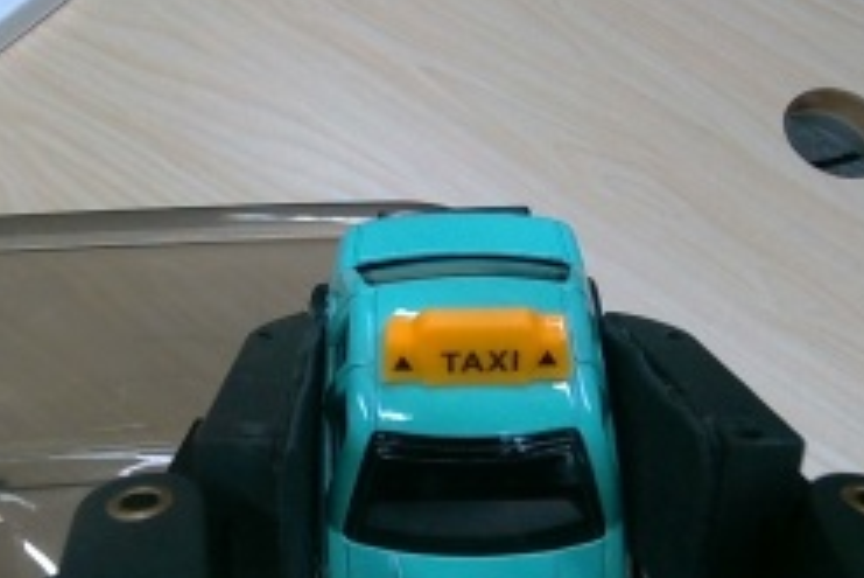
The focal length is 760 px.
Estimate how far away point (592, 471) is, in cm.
7.9
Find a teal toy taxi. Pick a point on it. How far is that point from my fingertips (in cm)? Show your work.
Where the fingertips would meet: at (457, 366), depth ≈ 11.2 cm
Teal toy taxi: at (470, 481), depth ≈ 7.8 cm
Forward = object depth - fingertip depth = 7.8 - 11.2 = -3.4 cm
Right of the fingertips ≈ -0.1 cm
Down from the fingertips ≈ 1.0 cm
Distance = sqrt(forward^2 + right^2 + down^2) = sqrt((-3.4)^2 + (-0.1)^2 + 1.0^2) = 3.5 cm
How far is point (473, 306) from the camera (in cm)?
8.5
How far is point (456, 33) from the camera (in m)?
0.36
